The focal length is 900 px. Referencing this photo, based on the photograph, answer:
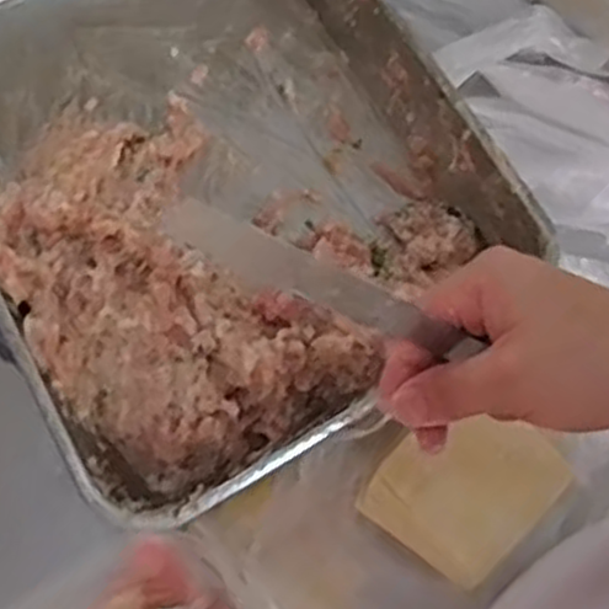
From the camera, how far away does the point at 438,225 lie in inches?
25.71

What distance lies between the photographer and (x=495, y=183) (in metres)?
0.615

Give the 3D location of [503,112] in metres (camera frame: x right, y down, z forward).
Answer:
(0.152, -0.146, 0.670)

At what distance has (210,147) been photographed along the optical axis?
700 millimetres

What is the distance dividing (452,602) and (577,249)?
0.848 feet

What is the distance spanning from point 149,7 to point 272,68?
4.67 inches

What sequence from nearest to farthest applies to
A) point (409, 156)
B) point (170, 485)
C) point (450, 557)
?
point (450, 557), point (170, 485), point (409, 156)

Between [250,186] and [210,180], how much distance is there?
3.2cm

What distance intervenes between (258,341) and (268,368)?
0.81 inches

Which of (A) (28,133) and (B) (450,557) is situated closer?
(B) (450,557)

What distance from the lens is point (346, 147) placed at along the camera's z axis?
690mm

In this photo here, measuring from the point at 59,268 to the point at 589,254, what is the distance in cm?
37.3

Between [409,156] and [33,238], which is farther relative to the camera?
[409,156]

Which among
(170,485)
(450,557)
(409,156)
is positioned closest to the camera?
(450,557)

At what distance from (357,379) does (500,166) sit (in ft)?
0.572

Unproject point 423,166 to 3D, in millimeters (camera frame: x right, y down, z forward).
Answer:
(90, -104, 670)

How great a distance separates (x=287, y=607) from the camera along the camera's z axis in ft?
1.924

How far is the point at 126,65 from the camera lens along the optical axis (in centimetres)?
72.2

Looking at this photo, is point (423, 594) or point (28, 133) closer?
point (423, 594)

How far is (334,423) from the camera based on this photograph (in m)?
0.559

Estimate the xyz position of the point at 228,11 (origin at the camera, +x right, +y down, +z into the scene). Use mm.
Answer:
(-64, -243, 731)

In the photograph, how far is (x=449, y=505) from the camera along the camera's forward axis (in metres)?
0.556

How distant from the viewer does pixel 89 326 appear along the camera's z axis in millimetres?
599
